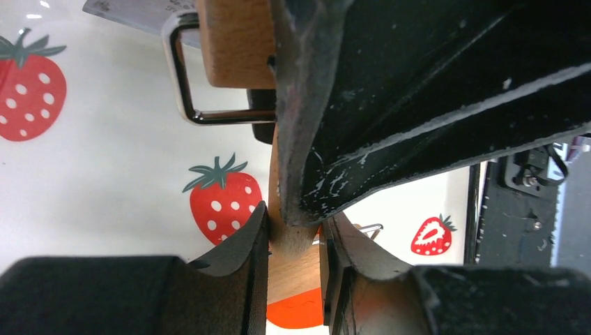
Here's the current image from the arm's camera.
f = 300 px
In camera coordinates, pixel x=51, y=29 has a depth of 17.9 centimeters.
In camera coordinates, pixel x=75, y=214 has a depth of 18.0 centimeters.
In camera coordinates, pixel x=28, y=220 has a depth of 17.1 centimeters.
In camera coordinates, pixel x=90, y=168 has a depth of 18.4 centimeters.
